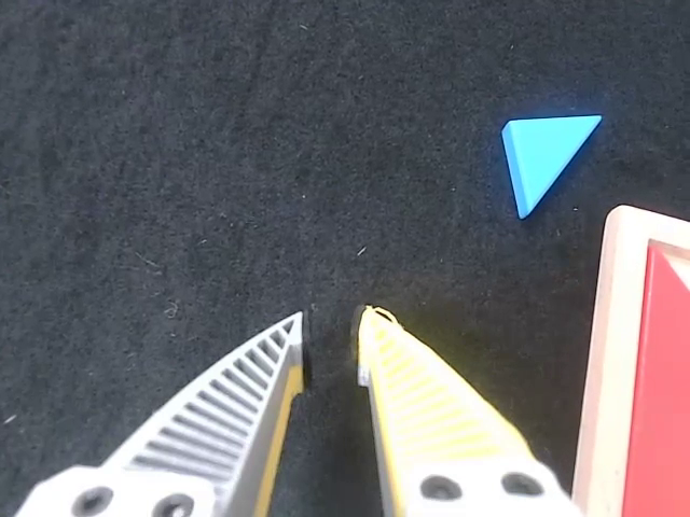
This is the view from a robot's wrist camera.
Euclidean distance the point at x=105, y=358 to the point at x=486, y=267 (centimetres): 12.3
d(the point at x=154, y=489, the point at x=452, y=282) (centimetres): 11.2
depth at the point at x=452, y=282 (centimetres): 15.9
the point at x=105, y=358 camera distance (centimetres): 15.0
